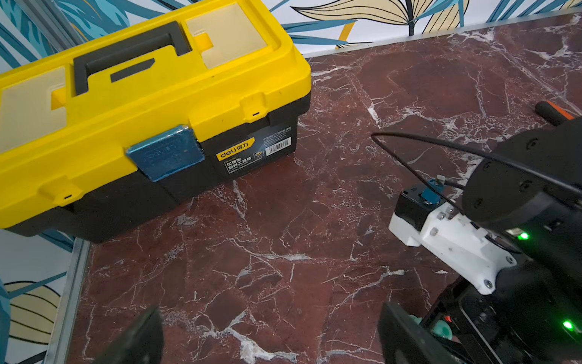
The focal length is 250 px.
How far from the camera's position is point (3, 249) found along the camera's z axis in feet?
0.970

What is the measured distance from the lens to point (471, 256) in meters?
0.221

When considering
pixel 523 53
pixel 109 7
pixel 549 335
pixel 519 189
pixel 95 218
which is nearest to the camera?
pixel 519 189

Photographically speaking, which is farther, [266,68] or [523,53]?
[523,53]

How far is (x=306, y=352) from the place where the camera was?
0.988ft

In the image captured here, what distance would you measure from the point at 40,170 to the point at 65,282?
255 mm

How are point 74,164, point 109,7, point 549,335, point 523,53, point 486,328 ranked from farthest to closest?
point 523,53 → point 109,7 → point 74,164 → point 486,328 → point 549,335

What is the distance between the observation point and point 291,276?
33.6 centimetres

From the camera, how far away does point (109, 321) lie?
31.4 centimetres

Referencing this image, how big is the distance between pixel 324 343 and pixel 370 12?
54.1 cm

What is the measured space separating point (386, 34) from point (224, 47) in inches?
16.79

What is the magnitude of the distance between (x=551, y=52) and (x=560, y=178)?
56.3 centimetres

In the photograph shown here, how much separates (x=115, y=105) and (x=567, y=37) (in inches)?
30.72

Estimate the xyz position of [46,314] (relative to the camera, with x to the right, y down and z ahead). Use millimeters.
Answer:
(-350, 177, 345)

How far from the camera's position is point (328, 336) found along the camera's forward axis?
308 mm

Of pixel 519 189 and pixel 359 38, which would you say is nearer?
pixel 519 189

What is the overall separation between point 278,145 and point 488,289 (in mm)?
267

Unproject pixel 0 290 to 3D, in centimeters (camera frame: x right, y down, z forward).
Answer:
(-35.4, 12.4, 28.8)

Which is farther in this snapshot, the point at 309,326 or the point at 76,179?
the point at 309,326

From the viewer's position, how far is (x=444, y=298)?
23.3 centimetres

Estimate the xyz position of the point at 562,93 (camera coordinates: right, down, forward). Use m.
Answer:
(0.454, -0.141, 0.459)

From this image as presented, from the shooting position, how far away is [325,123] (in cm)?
44.3

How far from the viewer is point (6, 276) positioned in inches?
11.68
